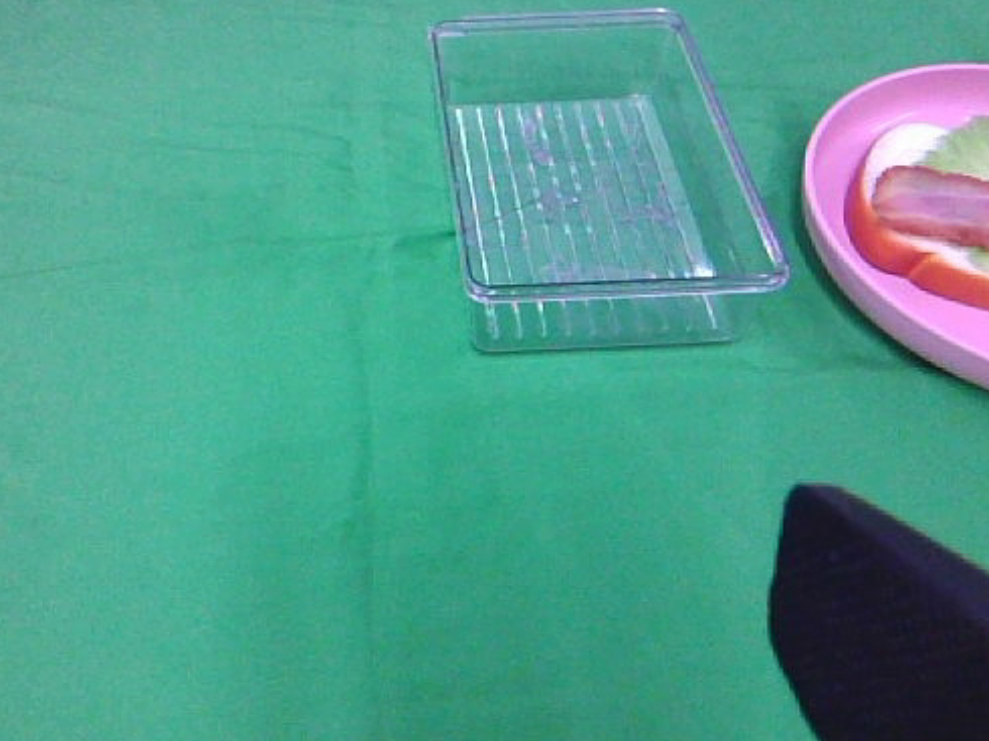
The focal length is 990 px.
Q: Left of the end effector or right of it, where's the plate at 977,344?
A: right
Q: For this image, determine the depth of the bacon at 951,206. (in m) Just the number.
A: 0.439
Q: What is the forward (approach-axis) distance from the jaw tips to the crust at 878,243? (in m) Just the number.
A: 0.337
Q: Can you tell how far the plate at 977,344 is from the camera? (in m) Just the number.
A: 0.439
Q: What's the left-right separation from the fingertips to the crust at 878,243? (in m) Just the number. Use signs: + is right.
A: +0.237
